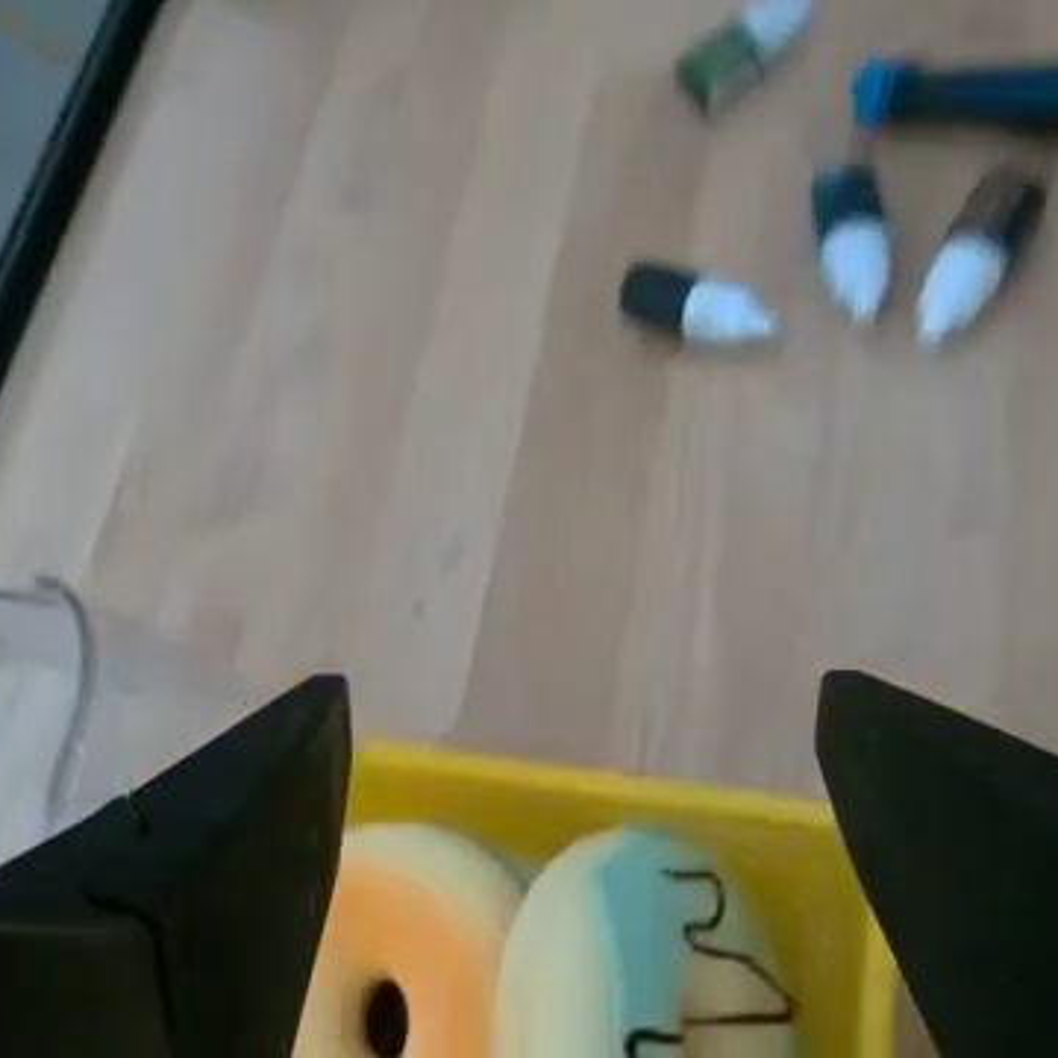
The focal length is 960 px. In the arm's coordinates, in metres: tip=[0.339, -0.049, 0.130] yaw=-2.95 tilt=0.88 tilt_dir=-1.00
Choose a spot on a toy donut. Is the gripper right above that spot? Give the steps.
Toy donut: at (636, 956)
Going straight down, the gripper lands at: (737, 826)
Offset right in the picture ≈ -0.020 m
Offset up in the picture ≈ -0.024 m
Picture right, in the arm's axes = (cos(yaw), sin(yaw)) = (cos(-2.95), sin(-2.95)) = (-0.982, -0.190)
Picture up, in the arm's axes = (-sin(yaw), cos(yaw)) = (0.190, -0.982)
Move = offset right · picture right + offset up · picture up = -0.020 · (-0.982, -0.190) + (-0.024) · (0.190, -0.982) = (0.015, 0.027) m
Target = tip + move = (0.339, -0.049) + (0.015, 0.027) = (0.354, -0.022) m
Distance to move = √(0.015² + 0.027²) = 0.031 m
Lined up (within 0.02 m)? 0.031 ≥ 0.02, so no
